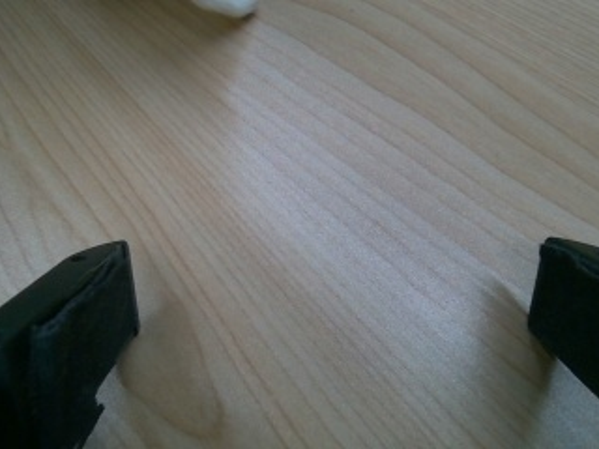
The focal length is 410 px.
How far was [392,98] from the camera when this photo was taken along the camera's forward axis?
0.416ft

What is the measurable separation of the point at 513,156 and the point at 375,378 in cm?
7.6

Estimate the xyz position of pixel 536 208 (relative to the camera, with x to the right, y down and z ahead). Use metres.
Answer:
(0.064, -0.004, 0.110)

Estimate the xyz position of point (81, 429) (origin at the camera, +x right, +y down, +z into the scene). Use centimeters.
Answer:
(-3.5, 3.3, 6.4)

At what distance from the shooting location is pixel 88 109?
0.402 ft

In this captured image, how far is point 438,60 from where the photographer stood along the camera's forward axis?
0.442 feet

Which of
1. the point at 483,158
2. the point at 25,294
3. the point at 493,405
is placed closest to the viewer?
the point at 25,294

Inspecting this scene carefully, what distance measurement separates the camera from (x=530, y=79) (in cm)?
13.2

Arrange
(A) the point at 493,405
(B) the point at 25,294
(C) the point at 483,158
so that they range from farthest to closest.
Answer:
(C) the point at 483,158 → (A) the point at 493,405 → (B) the point at 25,294

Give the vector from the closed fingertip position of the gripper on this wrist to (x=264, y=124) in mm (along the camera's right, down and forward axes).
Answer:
(-18, -38, 8)

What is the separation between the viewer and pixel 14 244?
102 mm

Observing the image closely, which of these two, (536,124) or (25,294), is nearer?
(25,294)

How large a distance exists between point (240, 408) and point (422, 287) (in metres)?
0.05

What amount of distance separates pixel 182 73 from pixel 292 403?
103 millimetres

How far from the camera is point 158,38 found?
0.14 m

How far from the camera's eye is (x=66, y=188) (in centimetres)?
11.0

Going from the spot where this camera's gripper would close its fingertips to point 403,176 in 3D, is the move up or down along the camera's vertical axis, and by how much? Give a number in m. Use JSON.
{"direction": "up", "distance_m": 0.022}

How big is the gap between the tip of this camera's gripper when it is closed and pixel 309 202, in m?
0.01

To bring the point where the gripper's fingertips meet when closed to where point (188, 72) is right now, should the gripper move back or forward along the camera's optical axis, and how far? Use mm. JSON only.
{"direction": "forward", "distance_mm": 18}

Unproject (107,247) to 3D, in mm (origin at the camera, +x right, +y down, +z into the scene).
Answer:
(-37, 5, 78)

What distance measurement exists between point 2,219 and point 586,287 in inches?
5.26

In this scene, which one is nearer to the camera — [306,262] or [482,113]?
[306,262]

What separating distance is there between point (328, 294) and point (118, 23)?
12.0 cm

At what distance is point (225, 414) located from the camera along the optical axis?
0.281 ft

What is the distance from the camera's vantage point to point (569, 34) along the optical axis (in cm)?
14.2

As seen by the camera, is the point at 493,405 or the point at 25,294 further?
the point at 493,405

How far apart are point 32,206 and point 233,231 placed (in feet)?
0.18
